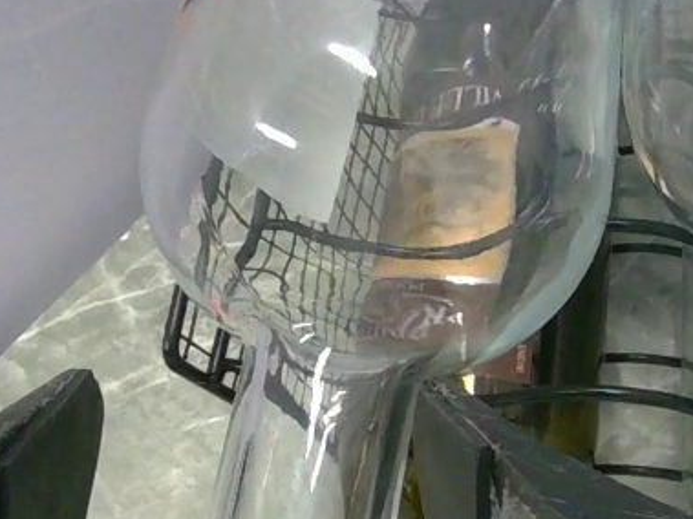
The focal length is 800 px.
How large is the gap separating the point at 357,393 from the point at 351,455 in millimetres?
10

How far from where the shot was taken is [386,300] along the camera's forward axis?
5.50 inches

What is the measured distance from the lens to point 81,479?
0.432ft

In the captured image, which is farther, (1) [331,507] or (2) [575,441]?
(2) [575,441]

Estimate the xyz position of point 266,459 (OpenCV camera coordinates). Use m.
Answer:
(-0.013, 0.033, 0.129)

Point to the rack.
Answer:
(202,346)

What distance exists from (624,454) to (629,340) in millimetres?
41

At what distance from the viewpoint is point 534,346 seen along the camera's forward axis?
0.232m

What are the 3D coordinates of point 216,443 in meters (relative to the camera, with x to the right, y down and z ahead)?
(-0.055, 0.077, 0.328)

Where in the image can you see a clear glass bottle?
(357, 136)

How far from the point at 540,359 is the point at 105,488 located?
8.02 inches

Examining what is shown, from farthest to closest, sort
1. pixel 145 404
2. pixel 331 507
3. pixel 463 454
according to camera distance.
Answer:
pixel 145 404 > pixel 331 507 > pixel 463 454

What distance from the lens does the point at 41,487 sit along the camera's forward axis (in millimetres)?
110

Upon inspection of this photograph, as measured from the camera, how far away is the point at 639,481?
263 millimetres

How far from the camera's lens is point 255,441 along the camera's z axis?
0.429 feet

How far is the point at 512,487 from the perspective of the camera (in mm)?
89

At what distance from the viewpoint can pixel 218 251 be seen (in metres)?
0.137

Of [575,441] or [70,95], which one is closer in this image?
[575,441]

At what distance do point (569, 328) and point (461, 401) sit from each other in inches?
4.88
